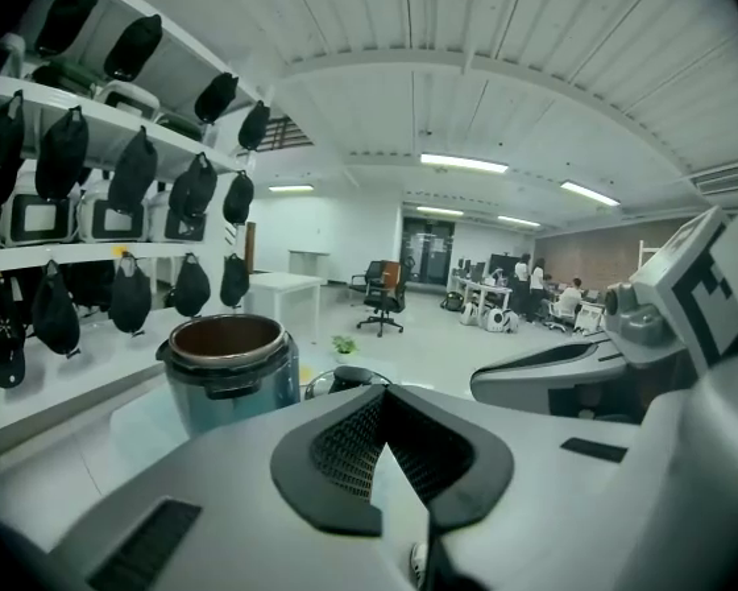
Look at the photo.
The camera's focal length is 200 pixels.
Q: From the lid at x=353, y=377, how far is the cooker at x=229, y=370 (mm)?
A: roughly 284 mm
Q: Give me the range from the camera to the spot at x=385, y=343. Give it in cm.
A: roughly 247.5 cm
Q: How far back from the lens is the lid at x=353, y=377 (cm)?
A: roughly 46.7 cm
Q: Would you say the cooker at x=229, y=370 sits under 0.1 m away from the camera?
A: no
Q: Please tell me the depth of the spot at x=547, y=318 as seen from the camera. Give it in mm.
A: roughly 3551 mm
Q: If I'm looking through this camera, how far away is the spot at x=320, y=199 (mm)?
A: roughly 4404 mm
